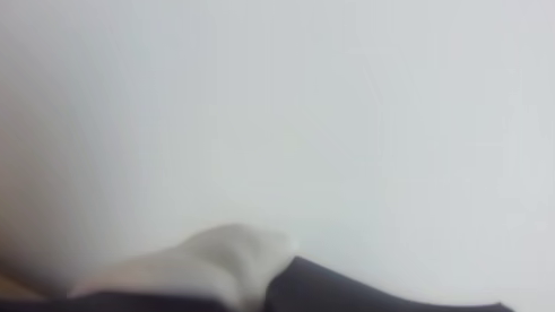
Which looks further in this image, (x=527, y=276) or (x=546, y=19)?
(x=527, y=276)

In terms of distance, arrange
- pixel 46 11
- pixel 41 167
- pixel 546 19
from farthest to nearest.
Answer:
pixel 41 167
pixel 46 11
pixel 546 19

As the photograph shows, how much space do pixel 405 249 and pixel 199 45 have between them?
450mm

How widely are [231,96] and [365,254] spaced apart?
32.8 cm

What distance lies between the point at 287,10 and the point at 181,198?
0.339 meters

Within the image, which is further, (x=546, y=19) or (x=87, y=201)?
(x=87, y=201)

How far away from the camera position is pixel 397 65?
20.27 inches

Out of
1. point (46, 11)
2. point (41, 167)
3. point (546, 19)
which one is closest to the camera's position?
point (546, 19)

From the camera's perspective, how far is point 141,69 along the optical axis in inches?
22.28

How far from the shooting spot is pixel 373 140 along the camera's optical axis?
1.806 feet

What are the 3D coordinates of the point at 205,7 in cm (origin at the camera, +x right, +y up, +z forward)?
(-10.2, 21.5, 52.6)

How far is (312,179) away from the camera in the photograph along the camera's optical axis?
581 millimetres

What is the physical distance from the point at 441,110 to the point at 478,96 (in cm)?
6.3

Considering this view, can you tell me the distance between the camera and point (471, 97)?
511 mm

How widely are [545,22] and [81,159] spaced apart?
0.801m

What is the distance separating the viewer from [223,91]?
1.834 feet

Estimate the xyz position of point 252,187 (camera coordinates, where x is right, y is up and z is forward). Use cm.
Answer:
(-3.8, -4.8, 59.8)

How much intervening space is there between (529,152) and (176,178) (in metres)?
0.568

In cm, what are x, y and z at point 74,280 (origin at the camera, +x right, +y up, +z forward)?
(-43.2, -27.3, 72.2)

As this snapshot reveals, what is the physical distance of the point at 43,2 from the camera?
1.810ft

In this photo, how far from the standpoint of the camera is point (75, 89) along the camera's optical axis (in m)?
0.591

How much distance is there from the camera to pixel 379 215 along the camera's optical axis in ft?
1.914
